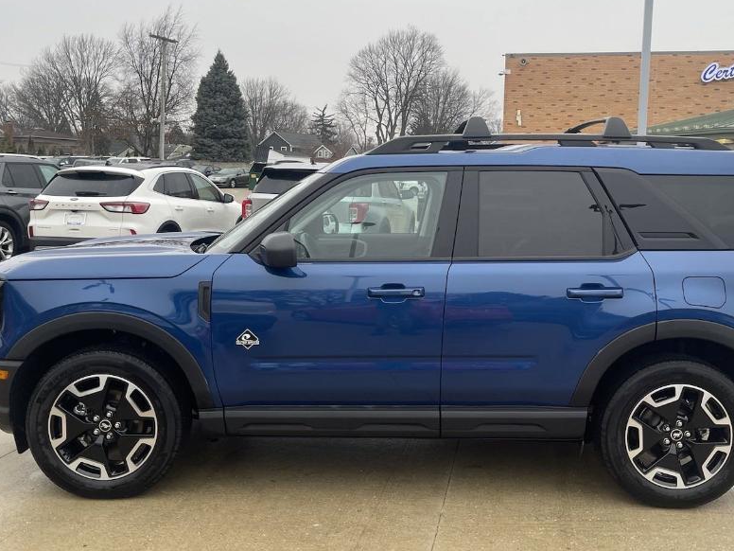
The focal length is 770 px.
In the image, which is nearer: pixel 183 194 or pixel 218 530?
pixel 218 530

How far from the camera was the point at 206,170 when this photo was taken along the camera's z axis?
57.5m

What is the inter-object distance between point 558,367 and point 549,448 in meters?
1.20

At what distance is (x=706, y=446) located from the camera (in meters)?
3.70

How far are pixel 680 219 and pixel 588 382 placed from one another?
926 mm

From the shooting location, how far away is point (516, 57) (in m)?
32.8

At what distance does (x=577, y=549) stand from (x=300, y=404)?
143 centimetres

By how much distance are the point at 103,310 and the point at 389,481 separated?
5.67 ft

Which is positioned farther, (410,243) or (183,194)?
(183,194)

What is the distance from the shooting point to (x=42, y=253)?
4080 millimetres

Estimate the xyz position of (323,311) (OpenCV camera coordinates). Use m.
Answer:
(-0.21, 0.17, 3.65)

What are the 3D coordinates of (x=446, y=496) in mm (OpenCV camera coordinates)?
(410, 1129, 3954)

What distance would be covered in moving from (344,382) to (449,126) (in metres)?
62.1

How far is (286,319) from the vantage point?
3.66 m

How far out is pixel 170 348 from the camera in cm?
371

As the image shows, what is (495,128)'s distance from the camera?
56.2m

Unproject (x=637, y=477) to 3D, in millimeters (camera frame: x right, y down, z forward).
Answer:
(1315, 982, 3730)

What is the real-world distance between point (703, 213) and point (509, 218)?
951 millimetres

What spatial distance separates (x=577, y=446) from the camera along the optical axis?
184 inches

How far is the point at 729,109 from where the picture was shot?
3106cm

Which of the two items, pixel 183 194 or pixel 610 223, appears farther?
pixel 183 194
